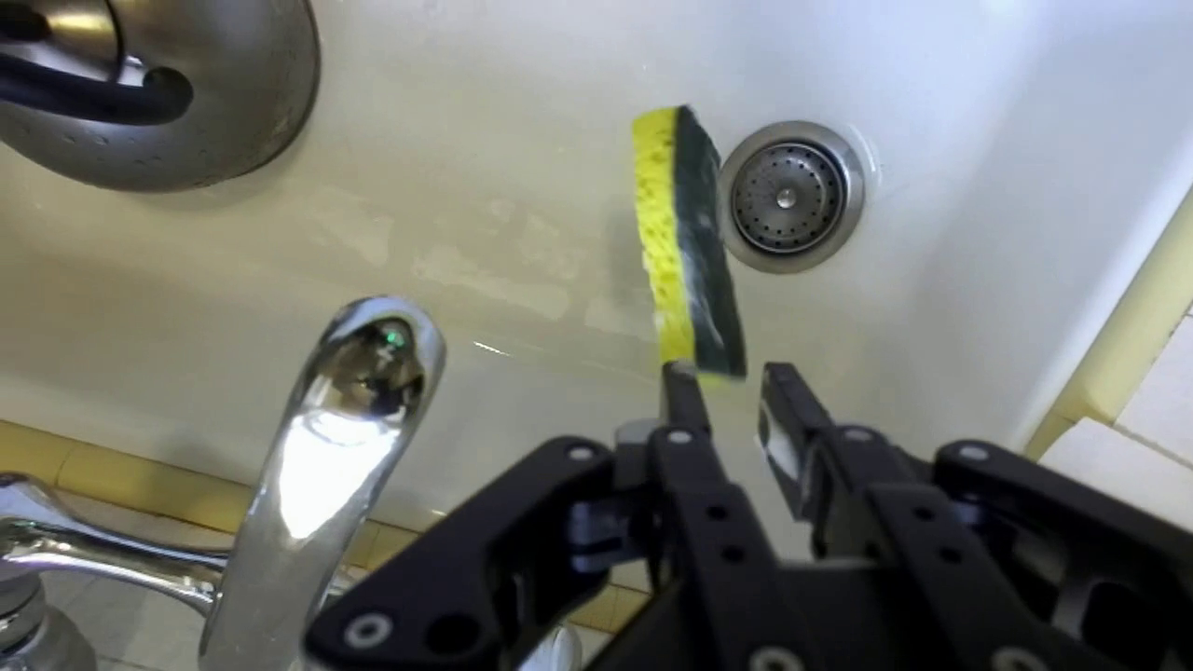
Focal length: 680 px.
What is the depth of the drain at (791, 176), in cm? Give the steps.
Real size ≈ 11.0 cm
Edges: (791, 122), (791, 271)
Size in the image = 271 - 122 = 149 px
Distance from the camera = focal length * real size / size in the image = 680 * 11.0 / 149 = 50.2 cm
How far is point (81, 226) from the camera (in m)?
0.495
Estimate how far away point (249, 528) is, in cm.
17.5
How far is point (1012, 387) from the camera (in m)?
0.413
